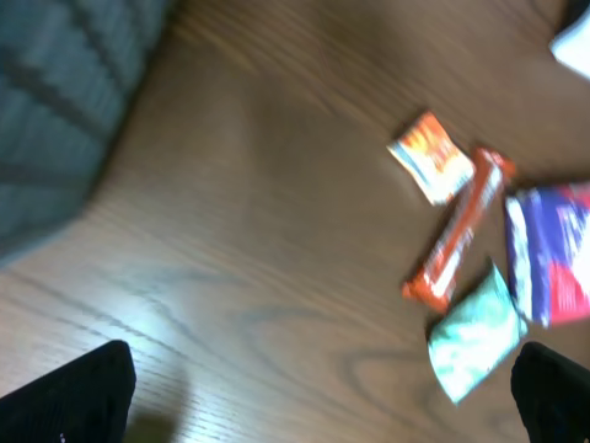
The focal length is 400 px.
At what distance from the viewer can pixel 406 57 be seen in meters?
0.40

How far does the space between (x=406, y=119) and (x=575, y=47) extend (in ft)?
0.67

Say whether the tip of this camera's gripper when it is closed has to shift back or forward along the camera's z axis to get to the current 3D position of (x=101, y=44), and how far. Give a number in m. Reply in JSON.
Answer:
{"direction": "forward", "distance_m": 0.119}

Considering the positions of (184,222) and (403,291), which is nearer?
(184,222)

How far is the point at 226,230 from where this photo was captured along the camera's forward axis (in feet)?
1.22

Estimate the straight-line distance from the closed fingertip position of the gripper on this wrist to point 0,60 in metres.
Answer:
0.13

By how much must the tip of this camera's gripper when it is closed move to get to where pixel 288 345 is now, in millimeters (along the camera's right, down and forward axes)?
(-11, 85, 289)

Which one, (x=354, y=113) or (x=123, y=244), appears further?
(x=354, y=113)

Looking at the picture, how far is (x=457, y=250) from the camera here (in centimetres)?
39.1

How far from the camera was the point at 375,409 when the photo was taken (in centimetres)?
40.2

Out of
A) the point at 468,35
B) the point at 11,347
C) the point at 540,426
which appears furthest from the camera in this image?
the point at 468,35

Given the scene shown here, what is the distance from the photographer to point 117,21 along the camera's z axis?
221 millimetres

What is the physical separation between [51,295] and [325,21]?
1.149 ft

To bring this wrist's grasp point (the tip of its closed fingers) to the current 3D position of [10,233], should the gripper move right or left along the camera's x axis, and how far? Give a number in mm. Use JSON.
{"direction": "left", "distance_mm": 146}

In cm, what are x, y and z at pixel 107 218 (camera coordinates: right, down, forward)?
(-16.1, -0.3, 35.4)

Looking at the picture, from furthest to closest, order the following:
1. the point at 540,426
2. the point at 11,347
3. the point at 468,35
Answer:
1. the point at 468,35
2. the point at 11,347
3. the point at 540,426

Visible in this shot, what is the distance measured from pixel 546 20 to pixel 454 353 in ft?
1.27

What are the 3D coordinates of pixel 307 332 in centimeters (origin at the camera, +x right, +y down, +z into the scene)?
(1.3, 10.8, 38.7)

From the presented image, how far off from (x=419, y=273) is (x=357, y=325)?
0.267 feet

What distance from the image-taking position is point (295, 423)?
0.39m

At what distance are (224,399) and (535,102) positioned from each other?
0.46 m

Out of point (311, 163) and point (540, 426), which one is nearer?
point (540, 426)

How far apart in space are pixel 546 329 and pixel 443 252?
178 millimetres

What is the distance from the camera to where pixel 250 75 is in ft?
1.23

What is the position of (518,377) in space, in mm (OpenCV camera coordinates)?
(53, 37, 90)

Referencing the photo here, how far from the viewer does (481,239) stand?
1.384ft

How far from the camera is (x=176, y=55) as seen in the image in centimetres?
36.2
